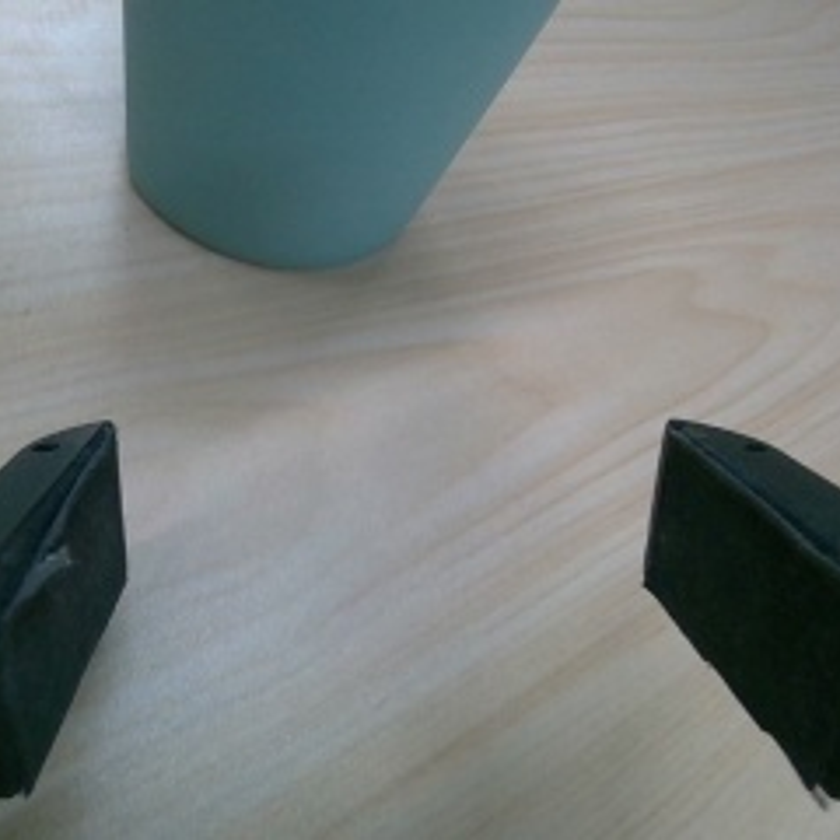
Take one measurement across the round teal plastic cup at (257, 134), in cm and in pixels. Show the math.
True span ~ 6.6 cm
Endpoints: (127, 134), (467, 134)
Apparent span = 467 - 127 = 340 px
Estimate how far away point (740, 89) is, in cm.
27.7
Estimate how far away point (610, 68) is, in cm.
25.5
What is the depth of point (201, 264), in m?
0.158
